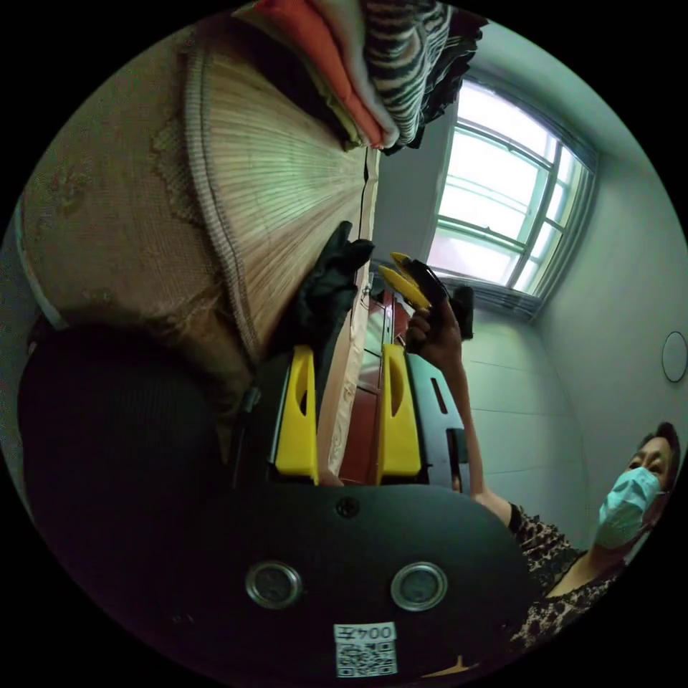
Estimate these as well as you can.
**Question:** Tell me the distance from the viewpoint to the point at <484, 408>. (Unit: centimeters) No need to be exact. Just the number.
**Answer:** 151

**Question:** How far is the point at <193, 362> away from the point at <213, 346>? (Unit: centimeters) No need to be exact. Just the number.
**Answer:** 2

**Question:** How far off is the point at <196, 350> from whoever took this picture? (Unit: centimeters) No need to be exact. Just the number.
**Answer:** 10

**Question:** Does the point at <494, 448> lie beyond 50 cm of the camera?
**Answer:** yes

